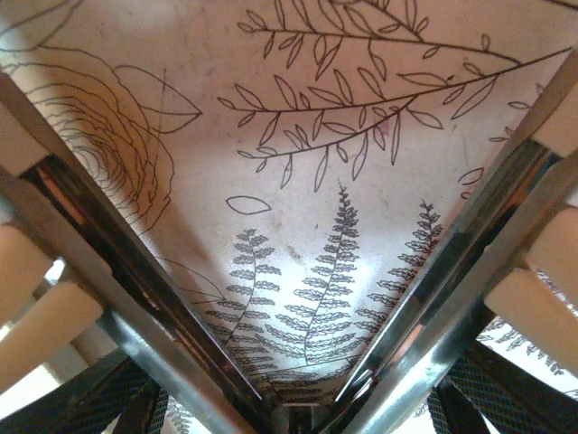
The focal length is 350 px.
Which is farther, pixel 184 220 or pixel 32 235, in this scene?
pixel 184 220

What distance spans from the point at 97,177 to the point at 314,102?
46mm

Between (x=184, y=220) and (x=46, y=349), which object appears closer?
(x=46, y=349)

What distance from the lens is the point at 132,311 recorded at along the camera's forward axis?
0.065 meters

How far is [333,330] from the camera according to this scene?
0.308 feet

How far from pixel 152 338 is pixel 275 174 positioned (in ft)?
0.134

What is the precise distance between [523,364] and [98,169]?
0.122 meters

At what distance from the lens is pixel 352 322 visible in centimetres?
9.2

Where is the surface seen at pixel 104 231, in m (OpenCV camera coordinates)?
(-0.036, 0.002, 0.068)

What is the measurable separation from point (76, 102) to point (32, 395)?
0.093 metres

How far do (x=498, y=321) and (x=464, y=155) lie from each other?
1.98 inches

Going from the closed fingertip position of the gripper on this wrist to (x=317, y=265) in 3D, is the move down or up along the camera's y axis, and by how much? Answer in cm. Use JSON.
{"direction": "up", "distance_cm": 2.2}

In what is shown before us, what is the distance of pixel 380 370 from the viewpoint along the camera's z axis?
3.72 inches

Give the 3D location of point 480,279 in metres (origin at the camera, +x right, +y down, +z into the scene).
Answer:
(0.034, 0.011, 0.062)

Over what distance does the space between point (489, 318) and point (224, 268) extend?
0.184 feet

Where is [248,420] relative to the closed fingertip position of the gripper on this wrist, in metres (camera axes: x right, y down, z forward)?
(-0.014, 0.023, 0.001)

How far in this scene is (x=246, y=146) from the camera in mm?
67

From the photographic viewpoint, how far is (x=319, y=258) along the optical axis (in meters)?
0.081

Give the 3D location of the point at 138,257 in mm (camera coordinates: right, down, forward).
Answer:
(-32, 8, 73)

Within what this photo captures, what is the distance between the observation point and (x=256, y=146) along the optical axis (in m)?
0.068

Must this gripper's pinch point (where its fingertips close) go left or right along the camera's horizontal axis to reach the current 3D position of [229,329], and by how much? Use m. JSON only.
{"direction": "left", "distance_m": 0.018}

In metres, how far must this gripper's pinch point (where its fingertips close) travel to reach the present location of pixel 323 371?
0.016

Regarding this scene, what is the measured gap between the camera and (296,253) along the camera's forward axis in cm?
8.1

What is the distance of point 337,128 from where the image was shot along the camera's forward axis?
6.5 centimetres
